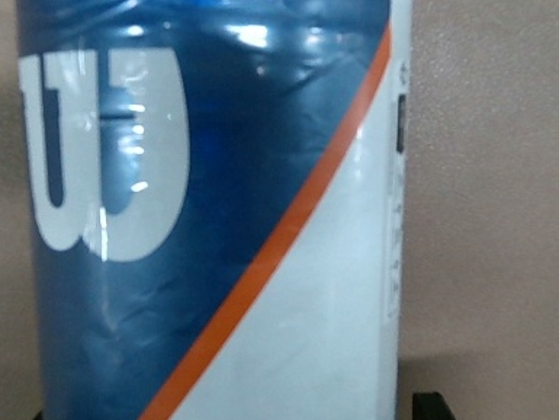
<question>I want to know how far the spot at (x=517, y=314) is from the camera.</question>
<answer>165 mm</answer>
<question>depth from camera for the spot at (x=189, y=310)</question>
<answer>87 mm</answer>
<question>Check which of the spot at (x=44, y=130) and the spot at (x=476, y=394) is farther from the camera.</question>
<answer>the spot at (x=476, y=394)</answer>
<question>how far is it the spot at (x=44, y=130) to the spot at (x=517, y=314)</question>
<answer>139 mm</answer>
